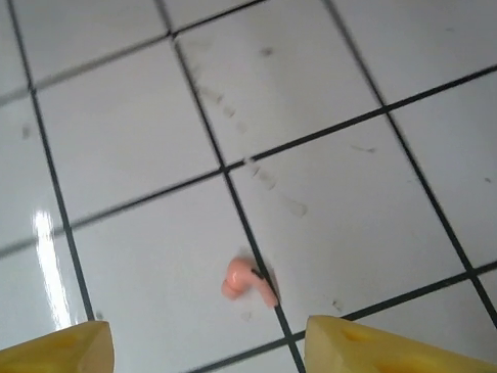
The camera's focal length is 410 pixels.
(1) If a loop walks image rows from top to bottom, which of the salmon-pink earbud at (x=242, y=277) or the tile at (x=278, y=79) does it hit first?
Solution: the tile
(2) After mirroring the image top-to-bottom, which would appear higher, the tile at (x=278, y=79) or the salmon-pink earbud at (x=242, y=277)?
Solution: the salmon-pink earbud
